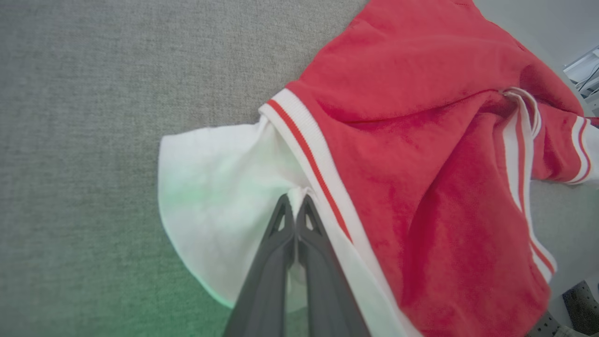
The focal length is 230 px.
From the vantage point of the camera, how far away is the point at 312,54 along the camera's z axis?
0.519 ft

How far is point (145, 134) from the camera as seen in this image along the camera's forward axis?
0.110 metres

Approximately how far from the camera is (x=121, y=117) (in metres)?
0.109

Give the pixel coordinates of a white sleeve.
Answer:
(210, 187)

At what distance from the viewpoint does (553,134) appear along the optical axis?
0.192m

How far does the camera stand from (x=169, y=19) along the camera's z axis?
13.6 cm

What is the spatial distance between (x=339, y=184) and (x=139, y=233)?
9.2 centimetres

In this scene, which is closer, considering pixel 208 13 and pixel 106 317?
pixel 106 317

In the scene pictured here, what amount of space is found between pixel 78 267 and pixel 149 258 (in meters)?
0.026

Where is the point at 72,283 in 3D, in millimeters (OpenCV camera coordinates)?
(-90, 49, 85)

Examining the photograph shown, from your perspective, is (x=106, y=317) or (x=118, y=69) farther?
(x=118, y=69)

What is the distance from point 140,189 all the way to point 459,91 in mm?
201

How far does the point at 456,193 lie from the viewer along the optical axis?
0.141m

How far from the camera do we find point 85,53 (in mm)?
114

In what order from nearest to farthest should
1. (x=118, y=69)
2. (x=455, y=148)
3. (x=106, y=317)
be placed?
1. (x=106, y=317)
2. (x=118, y=69)
3. (x=455, y=148)

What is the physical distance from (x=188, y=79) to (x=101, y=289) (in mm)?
105

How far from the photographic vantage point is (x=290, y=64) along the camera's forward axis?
0.490 feet

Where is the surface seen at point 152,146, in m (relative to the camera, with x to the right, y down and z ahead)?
(-0.070, -0.007, 0.109)
